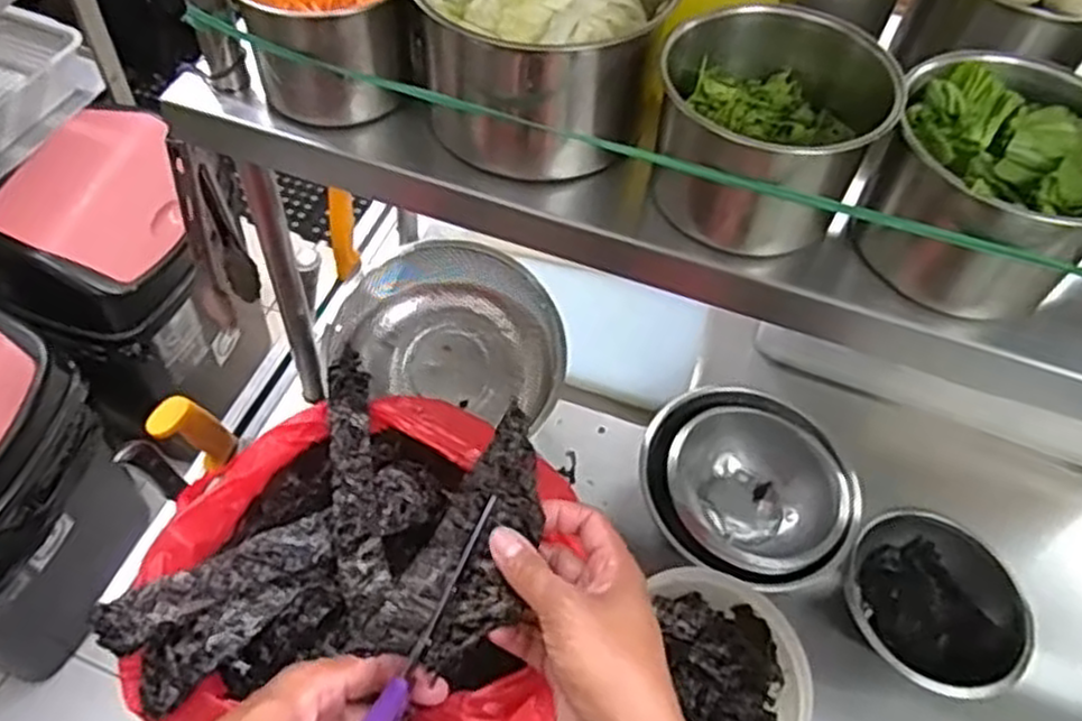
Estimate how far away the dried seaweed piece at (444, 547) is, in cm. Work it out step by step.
Opposite edges: (525, 415), (369, 651)
Real size ≈ 16.6 cm
Apparent size = sqrt((525 - 369)^2 + (651 - 415)^2) = 283 px
Focal length ≈ 810 px
Depth = focal length * real size / apparent size = 810 * 16.6 / 283 = 47.5 cm
